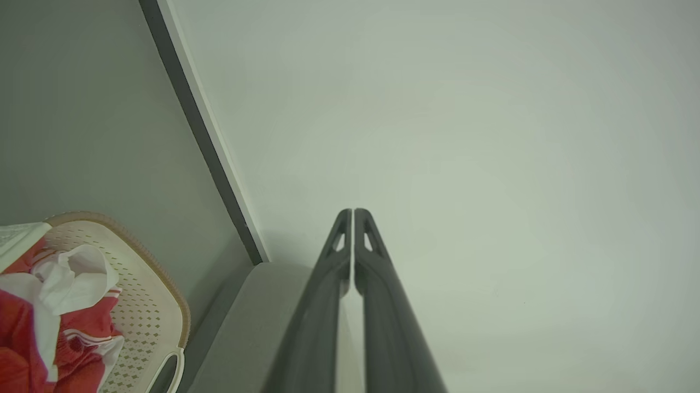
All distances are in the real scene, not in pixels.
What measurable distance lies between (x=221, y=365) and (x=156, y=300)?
22.7 cm

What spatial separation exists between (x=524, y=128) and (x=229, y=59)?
2.116ft

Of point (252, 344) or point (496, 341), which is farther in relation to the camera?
point (496, 341)

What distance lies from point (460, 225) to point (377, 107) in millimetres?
351

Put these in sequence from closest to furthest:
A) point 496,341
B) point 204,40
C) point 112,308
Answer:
point 112,308 → point 204,40 → point 496,341

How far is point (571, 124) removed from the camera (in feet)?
1.803

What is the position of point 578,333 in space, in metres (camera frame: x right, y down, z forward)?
(0.745, 0.416, 0.821)

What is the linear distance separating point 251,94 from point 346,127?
22.0 cm

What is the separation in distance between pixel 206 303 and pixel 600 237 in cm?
104.0

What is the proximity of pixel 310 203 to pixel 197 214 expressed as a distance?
0.916 feet

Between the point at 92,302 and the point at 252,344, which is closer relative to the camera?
the point at 92,302

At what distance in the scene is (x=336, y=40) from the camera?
514 mm

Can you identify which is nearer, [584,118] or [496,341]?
[584,118]

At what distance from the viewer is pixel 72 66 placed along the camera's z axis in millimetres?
399

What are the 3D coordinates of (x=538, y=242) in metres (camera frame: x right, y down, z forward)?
(0.485, 0.090, 0.668)

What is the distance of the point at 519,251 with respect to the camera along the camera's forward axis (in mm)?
686

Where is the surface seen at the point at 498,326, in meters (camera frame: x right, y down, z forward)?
(0.472, 0.384, 0.826)

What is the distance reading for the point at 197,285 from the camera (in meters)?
0.652

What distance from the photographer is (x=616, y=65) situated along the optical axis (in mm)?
469

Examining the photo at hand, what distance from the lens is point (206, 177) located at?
0.665 metres

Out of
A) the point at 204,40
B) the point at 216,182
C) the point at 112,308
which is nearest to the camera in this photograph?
the point at 112,308

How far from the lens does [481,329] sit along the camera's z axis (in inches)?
32.65

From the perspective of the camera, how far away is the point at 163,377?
41.8cm
